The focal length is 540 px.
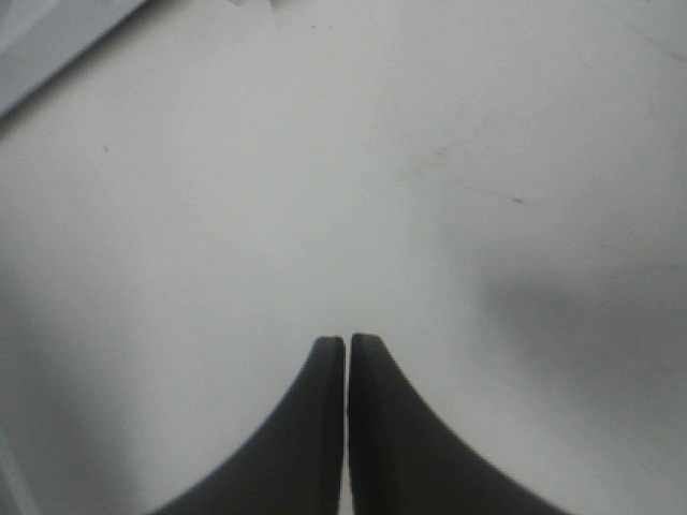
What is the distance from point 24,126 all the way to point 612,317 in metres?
0.324

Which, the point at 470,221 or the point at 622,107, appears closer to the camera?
the point at 622,107

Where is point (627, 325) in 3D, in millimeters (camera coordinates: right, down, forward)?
(83, 26, 158)

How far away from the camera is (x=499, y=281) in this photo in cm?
17.7

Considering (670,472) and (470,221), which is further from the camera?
(470,221)

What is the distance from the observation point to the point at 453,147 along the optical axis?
18.8 cm

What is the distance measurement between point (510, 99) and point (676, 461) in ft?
0.387

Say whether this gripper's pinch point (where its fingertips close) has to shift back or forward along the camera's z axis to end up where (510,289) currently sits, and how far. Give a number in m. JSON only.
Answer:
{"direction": "forward", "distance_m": 0.055}

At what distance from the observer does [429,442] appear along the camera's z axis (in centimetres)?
7.6

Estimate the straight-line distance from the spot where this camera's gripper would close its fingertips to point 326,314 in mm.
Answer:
90

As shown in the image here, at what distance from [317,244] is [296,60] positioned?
0.078m

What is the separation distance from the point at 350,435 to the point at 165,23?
234 millimetres

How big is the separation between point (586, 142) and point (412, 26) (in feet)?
0.252

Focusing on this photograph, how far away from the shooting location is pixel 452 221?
18.6 cm

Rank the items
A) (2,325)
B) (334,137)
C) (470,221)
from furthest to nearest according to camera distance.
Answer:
(2,325)
(334,137)
(470,221)

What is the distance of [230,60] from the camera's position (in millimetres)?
245

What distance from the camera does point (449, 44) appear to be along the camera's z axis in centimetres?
19.2

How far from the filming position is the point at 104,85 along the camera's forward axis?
0.949 ft

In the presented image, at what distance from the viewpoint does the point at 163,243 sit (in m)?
0.258

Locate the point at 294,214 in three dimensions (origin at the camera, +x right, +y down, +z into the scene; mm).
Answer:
(-20, -9, 221)

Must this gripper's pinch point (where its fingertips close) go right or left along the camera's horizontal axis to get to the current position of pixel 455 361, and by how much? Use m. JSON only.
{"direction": "right", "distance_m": 0.038}

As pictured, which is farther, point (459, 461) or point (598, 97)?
point (598, 97)

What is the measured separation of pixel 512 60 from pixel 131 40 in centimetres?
19.9

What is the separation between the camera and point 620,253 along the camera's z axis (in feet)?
0.525

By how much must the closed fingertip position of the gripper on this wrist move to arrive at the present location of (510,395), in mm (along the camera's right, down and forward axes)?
(53, 20, 53)

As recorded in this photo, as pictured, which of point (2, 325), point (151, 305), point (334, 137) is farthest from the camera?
point (2, 325)

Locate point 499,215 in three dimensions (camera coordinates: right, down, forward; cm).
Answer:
(5.2, -0.7, 17.9)
